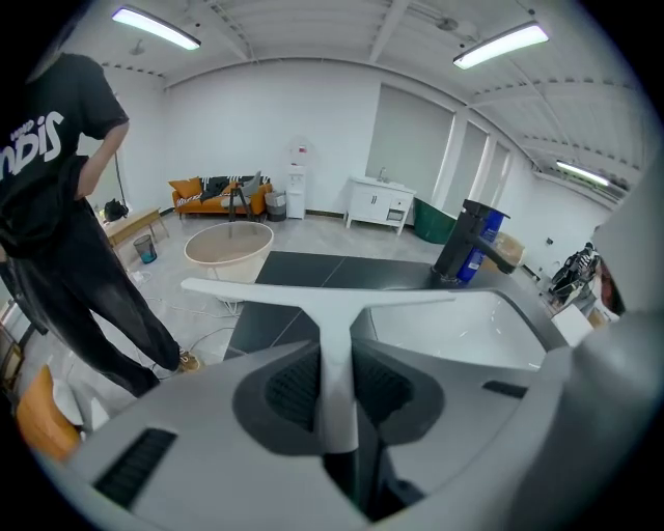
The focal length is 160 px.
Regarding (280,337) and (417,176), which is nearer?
(280,337)

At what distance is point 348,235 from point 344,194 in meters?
0.869

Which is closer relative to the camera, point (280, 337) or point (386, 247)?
point (280, 337)

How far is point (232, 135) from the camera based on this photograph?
1.793m

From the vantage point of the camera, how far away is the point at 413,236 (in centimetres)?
250.6

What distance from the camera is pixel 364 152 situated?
7.034 ft

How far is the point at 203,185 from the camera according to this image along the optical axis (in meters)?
2.086

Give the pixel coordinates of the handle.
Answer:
(335, 310)

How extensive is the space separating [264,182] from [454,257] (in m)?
2.776

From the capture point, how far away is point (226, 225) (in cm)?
108.4

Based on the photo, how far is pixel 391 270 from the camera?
29.9 cm

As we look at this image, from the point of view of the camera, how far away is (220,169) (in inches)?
81.39

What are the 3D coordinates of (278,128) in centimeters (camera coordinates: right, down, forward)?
(-82.8, -206.7, 184.4)

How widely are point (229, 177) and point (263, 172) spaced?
600mm

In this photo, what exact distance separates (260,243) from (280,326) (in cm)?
117.4

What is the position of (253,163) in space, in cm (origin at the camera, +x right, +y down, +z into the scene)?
(-129.1, -164.0, 211.1)

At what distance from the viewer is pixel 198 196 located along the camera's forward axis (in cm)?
188.5
